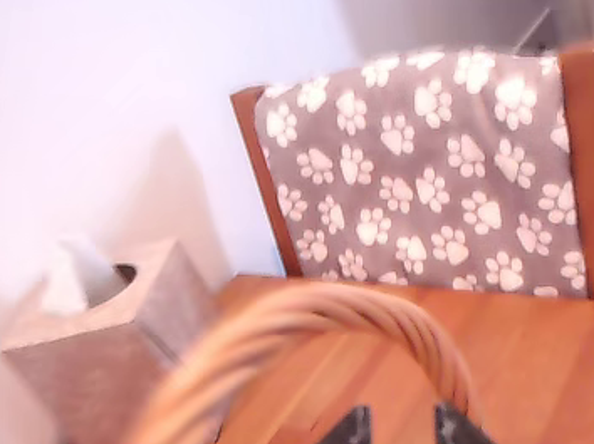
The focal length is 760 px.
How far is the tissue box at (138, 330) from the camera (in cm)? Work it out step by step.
True span ~ 13.9 cm
Edge pixels: (42, 401), (205, 283)
Apparent span = sqrt((205 - 42)**2 + (401 - 283)**2) = 201 px
Distance from the camera = focal length * true span / apparent span = 760 * 13.9 / 201 = 52.6 cm
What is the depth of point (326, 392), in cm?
55.2
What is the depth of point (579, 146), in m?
0.49
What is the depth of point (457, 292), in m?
0.60
